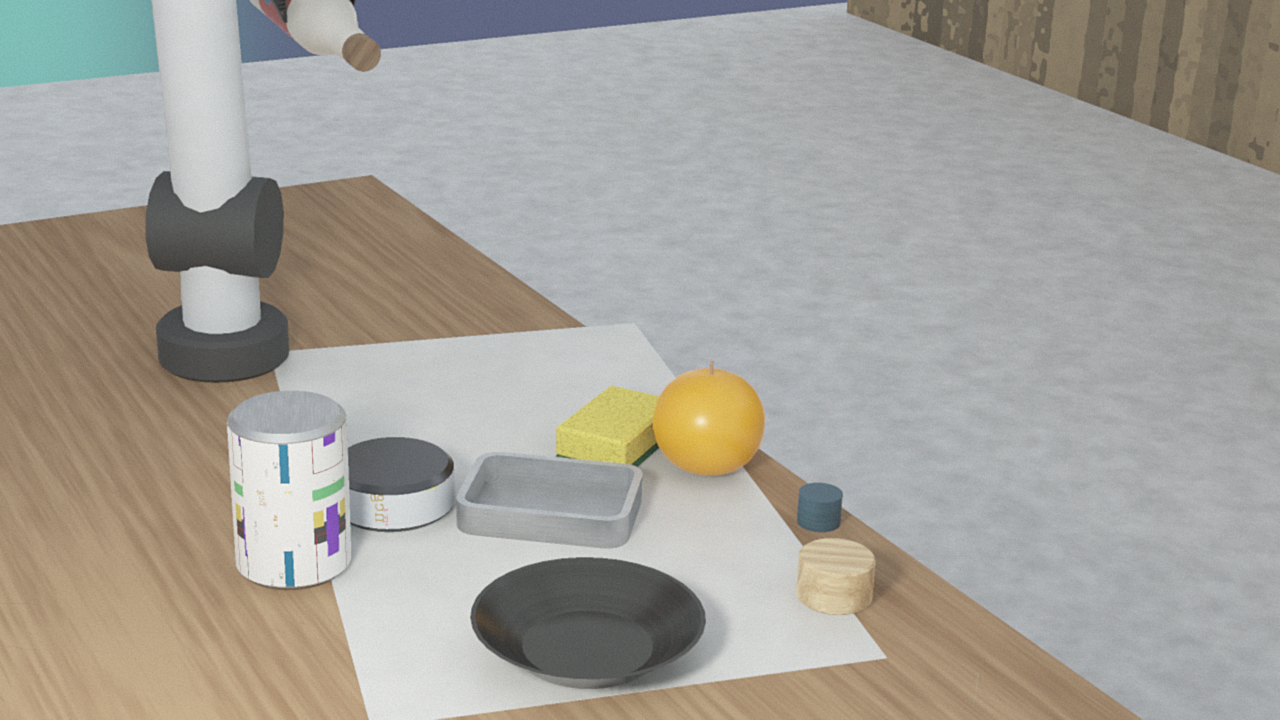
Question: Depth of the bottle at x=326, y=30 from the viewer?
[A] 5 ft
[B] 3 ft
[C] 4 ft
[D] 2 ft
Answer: [A]

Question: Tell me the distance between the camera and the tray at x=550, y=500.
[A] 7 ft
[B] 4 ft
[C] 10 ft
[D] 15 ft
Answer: [B]

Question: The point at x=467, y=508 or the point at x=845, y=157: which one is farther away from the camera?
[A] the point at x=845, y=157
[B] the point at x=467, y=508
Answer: [A]

